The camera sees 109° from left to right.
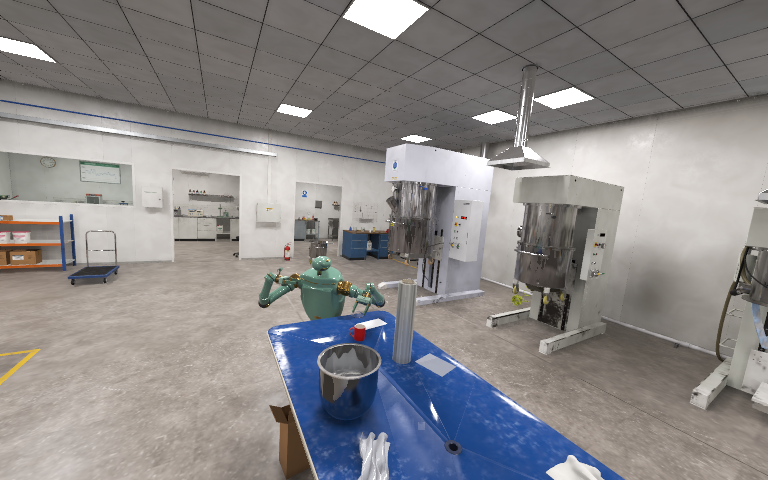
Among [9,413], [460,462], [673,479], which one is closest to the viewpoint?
[460,462]

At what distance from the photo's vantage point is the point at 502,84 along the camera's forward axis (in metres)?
3.79

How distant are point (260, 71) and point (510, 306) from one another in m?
5.69

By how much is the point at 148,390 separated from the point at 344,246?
642.7 cm

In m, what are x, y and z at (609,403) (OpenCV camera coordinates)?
(2.176, 1.578, 2.685)

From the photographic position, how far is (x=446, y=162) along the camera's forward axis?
195.49 inches

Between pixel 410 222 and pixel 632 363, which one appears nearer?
pixel 632 363

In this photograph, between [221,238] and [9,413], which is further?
[221,238]

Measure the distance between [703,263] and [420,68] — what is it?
4.83 meters

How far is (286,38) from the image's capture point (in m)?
3.08

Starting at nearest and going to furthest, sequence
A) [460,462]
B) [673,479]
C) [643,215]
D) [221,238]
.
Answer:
1. [460,462]
2. [673,479]
3. [643,215]
4. [221,238]

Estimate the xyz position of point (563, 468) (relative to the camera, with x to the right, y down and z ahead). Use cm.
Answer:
(69.3, 88.3, 107.5)

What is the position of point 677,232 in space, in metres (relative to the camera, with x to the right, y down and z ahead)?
(4.434, -0.113, 4.204)

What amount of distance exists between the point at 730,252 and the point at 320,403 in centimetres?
559.4

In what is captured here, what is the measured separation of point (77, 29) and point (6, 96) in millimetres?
3867

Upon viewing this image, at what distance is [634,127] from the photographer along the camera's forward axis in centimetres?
463.8

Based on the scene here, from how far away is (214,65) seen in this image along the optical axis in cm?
386.1

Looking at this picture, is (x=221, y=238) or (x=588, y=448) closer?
(x=588, y=448)

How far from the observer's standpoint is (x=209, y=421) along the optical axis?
213.0cm

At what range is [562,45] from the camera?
2.84 meters

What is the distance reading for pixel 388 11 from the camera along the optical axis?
2.51m

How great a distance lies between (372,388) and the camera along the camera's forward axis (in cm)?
122.0

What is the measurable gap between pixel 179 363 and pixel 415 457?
2824 millimetres
